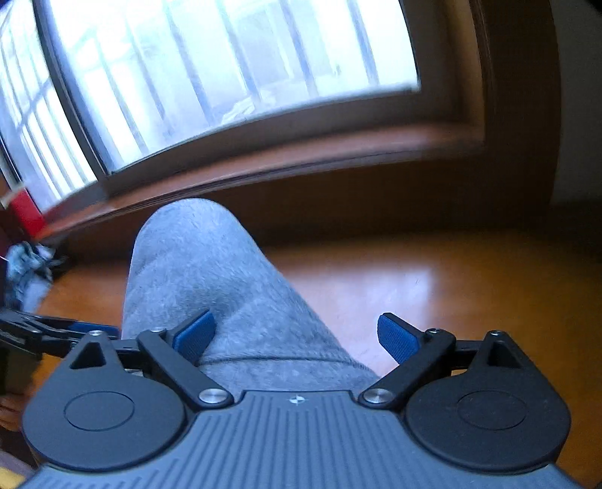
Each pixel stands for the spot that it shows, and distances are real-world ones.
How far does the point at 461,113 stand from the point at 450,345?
0.964ft

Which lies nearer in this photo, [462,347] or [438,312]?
[462,347]

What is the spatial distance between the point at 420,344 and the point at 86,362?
112mm

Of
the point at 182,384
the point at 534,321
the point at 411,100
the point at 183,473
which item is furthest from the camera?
the point at 411,100

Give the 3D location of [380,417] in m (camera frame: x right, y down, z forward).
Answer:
(0.017, 0.036, 0.053)

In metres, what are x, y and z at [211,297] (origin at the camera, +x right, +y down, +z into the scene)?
(-0.045, 0.019, 0.128)

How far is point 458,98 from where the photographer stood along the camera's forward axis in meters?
0.244

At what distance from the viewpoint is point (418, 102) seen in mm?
258

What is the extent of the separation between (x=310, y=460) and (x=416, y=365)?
45mm

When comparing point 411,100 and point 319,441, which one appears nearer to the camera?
point 319,441

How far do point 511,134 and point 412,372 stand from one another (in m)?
0.258

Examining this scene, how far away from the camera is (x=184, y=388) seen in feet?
0.203

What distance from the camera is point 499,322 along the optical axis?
0.569 feet

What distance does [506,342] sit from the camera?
7.6 centimetres

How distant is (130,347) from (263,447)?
2.58 inches

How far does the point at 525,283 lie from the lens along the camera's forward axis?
0.619ft

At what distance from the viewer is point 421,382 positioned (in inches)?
2.68

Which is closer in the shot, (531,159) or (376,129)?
(531,159)

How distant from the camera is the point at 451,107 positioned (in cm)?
25.3

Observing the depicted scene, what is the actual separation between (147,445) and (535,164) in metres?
0.318

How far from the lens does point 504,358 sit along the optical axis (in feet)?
0.236

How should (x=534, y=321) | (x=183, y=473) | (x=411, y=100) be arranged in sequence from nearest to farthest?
(x=183, y=473) < (x=534, y=321) < (x=411, y=100)

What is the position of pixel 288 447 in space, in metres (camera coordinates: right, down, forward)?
(-0.003, 0.037, 0.045)
